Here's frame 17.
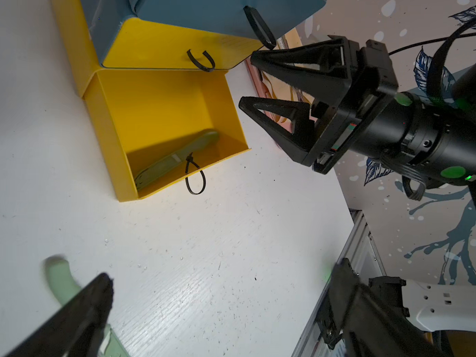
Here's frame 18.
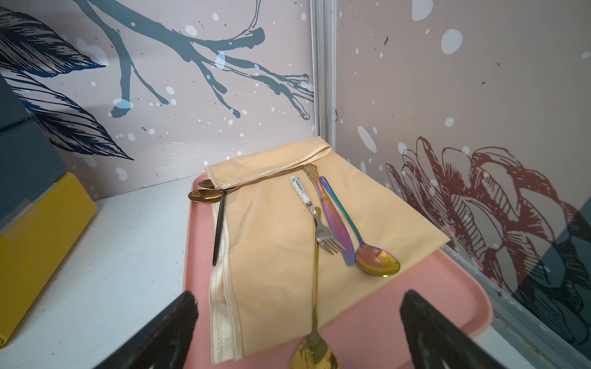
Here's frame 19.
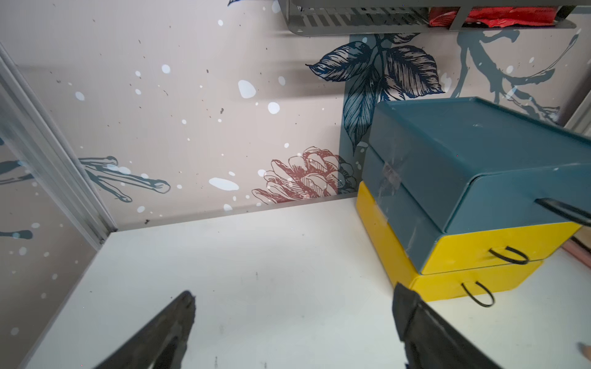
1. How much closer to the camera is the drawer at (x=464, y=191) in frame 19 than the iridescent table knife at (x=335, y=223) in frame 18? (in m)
0.090 m
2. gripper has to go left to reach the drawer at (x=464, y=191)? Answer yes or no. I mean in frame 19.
no
